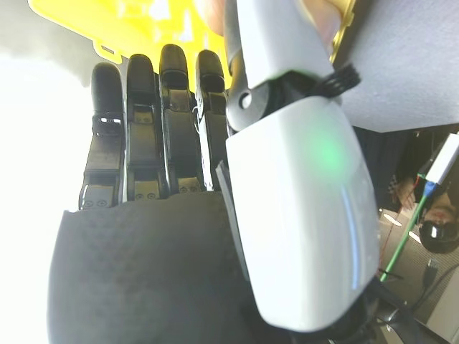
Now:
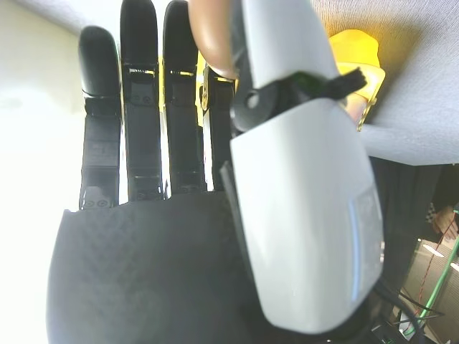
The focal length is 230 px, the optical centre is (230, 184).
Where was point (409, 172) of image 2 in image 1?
[376, 142]
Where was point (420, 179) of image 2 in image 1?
[386, 150]
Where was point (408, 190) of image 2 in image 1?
[374, 160]
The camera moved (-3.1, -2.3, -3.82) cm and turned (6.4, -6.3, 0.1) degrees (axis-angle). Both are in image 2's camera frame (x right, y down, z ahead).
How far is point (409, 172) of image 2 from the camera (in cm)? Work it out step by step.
Match in image 1: (376, 142)
Lens distortion: too large to triangulate
Depth by eye ≈ 88.8 cm
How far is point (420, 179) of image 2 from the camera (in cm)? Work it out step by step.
Match in image 1: (386, 150)
Lens distortion: too large to triangulate
Depth by eye ≈ 89.1 cm
